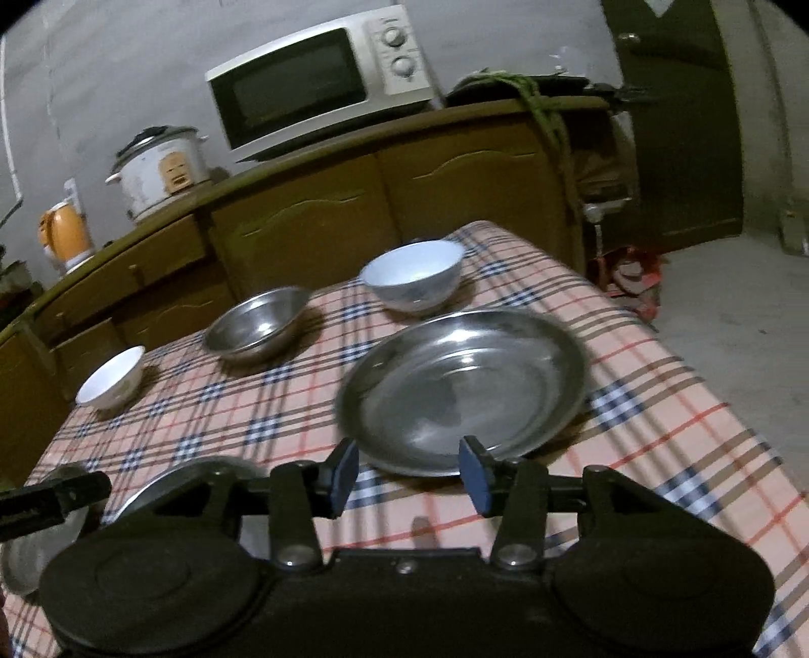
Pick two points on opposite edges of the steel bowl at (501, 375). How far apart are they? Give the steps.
Real span ≈ 20.2 cm
Edges: (339, 428), (586, 354)
Span in pixels = √((586 − 339)² + (428 − 354)²) = 258 px
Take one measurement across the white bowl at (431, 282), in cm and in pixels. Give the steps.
Real span ≈ 10.5 cm
Edges: (373, 292), (461, 262)
Span in pixels = √((461 − 373)² + (292 − 262)²) = 93 px
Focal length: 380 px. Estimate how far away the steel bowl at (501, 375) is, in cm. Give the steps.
Distance = focal length × real span ÷ span in pixels = 380 × 20.2 ÷ 258 = 29.8 cm
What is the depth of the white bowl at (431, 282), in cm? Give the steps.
Distance = focal length × real span ÷ span in pixels = 380 × 10.5 ÷ 93 = 42.9 cm
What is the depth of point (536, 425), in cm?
25.4
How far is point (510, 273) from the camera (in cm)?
49.0
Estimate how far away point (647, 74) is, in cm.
93.3
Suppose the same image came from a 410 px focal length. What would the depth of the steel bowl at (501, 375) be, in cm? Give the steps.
Distance = focal length × real span ÷ span in pixels = 410 × 20.2 ÷ 258 = 32.1 cm
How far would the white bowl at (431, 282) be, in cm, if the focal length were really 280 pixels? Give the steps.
Distance = focal length × real span ÷ span in pixels = 280 × 10.5 ÷ 93 = 31.6 cm
